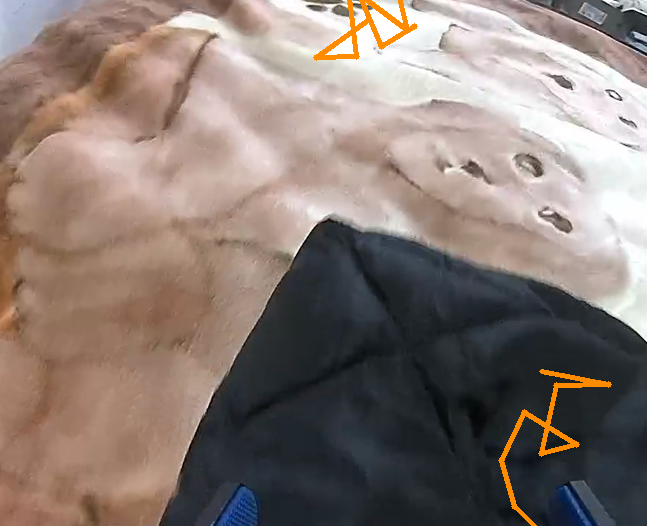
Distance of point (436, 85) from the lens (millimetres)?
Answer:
519
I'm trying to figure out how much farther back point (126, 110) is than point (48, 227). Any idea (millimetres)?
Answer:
80
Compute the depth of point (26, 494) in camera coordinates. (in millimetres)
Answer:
209
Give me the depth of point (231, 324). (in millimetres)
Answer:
283
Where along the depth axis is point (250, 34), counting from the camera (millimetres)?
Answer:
526
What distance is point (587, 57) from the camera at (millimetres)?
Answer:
731
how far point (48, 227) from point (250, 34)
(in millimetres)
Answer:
356
